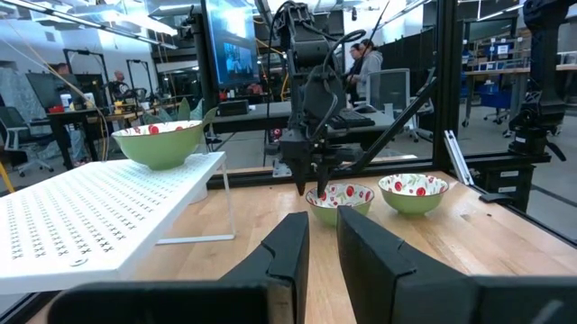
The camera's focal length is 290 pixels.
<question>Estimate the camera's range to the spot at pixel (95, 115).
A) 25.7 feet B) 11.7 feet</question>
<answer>B</answer>
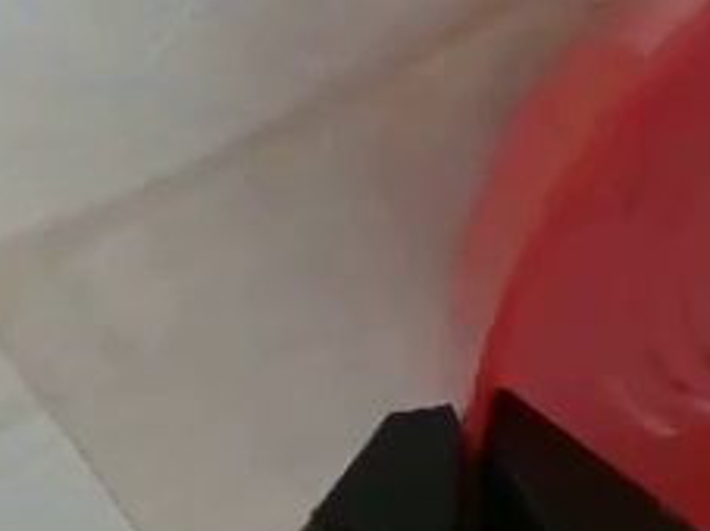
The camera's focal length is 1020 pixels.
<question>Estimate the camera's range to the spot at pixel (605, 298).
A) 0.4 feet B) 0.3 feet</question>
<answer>A</answer>
